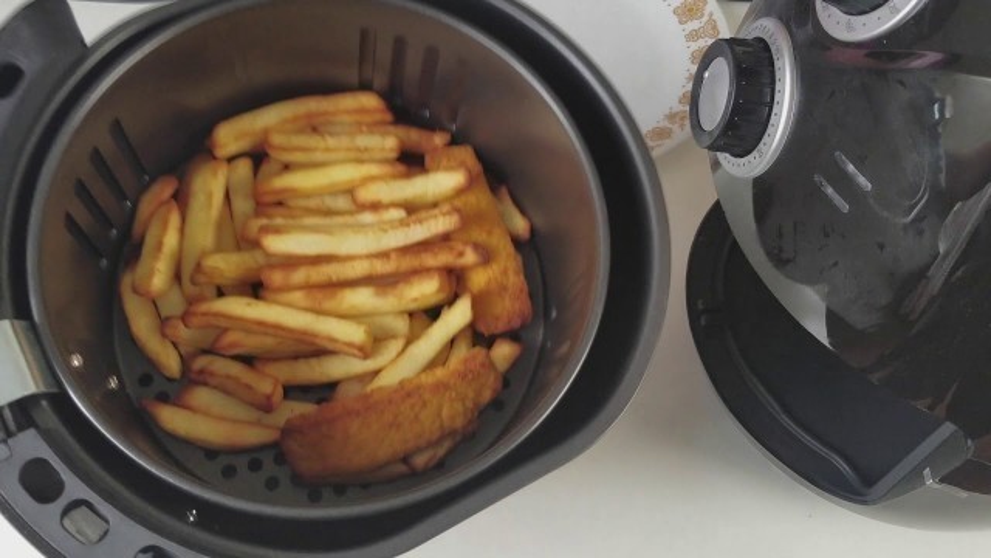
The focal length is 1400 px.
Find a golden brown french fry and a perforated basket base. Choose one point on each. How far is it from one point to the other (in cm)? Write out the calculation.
Golden brown french fry: at (373, 265), depth ≈ 56.6 cm
Perforated basket base: at (274, 465), depth ≈ 57.5 cm
Gap across the image ≈ 9.2 cm
Depth gap = 57.5 − 56.6 = 0.9 cm
Total distance = √(gap across the image² + depth gap²) = √(9.2² + 0.9²) = 9.2 cm
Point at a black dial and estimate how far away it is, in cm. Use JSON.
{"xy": [733, 96], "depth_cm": 48.1}
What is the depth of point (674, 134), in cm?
64.7
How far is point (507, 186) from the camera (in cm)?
61.9
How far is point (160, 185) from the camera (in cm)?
58.9
